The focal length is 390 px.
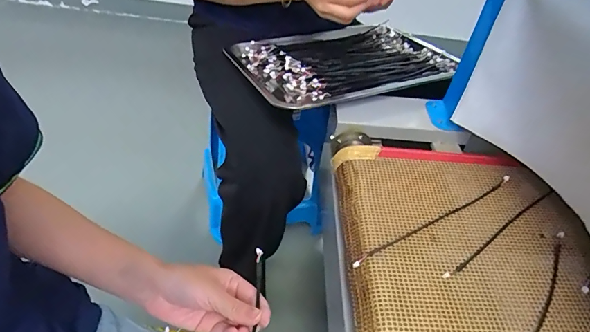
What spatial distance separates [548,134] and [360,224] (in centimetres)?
25.8

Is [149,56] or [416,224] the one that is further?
[149,56]

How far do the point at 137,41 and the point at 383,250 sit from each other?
6.863ft

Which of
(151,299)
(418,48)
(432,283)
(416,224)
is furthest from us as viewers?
(418,48)

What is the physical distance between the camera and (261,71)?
2.361 ft

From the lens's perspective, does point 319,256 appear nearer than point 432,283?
No

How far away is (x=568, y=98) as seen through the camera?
44.2 cm

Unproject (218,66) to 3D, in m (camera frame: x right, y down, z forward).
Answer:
(-0.148, -0.193, 0.756)

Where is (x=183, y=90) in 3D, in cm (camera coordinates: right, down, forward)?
(-63.9, -42.9, 223.8)

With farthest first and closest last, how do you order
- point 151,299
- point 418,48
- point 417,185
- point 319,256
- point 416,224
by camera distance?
point 319,256, point 418,48, point 417,185, point 416,224, point 151,299

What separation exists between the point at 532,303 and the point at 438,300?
0.11 m

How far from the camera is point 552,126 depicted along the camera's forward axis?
0.48m

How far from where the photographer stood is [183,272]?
0.36m

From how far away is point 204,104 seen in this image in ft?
7.44

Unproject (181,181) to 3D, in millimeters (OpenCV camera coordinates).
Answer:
(-698, 96, 2401)

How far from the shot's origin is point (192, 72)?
2.17m

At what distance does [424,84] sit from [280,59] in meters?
0.27

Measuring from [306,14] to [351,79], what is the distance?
0.18 meters

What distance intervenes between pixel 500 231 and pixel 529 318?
0.11 metres

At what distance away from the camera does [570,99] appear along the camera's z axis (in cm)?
44.2

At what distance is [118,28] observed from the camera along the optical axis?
2.11 metres

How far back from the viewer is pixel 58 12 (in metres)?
2.08

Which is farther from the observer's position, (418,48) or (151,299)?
(418,48)
